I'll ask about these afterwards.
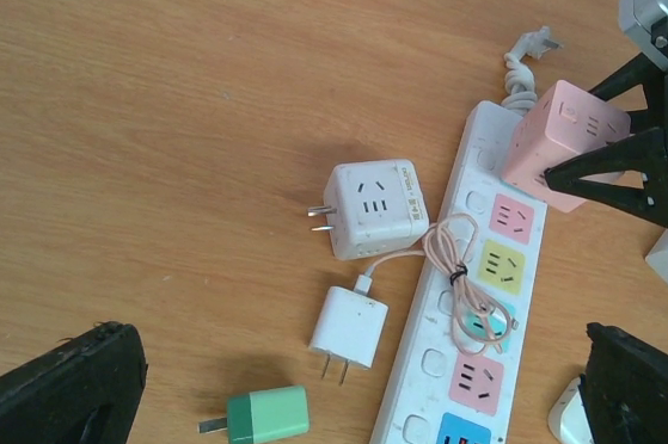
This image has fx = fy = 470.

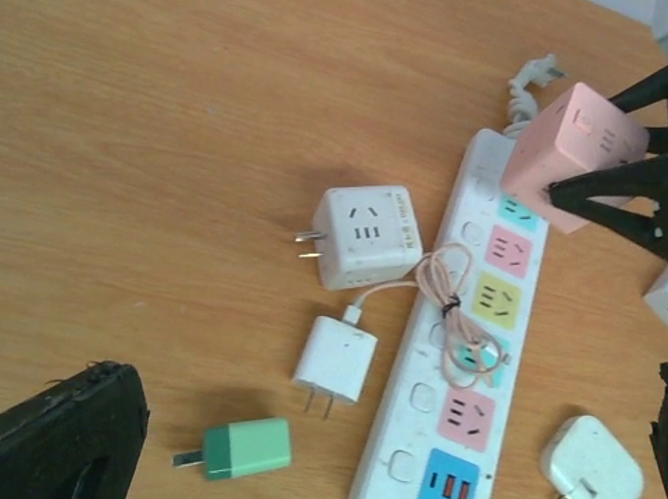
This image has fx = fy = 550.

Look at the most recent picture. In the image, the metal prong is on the left.
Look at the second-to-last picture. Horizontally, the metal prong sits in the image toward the left.
